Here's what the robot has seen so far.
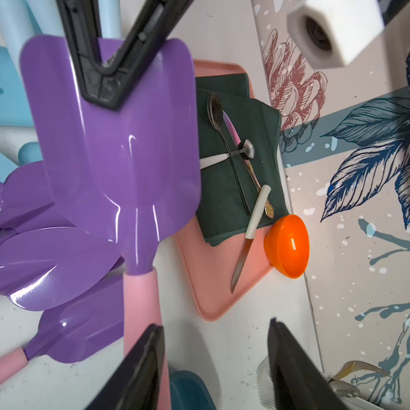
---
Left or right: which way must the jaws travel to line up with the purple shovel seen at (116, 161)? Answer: left
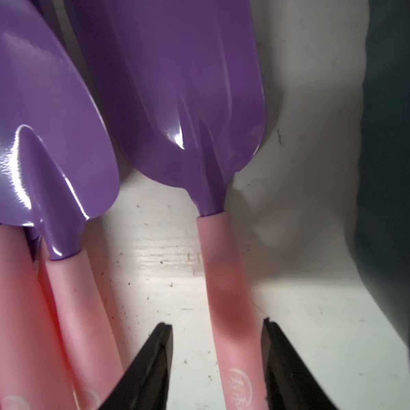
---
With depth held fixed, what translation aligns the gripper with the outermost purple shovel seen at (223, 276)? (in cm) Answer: right 0.3 cm / up 1.1 cm
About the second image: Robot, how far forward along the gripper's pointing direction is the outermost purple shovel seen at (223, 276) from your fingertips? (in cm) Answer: about 2.0 cm
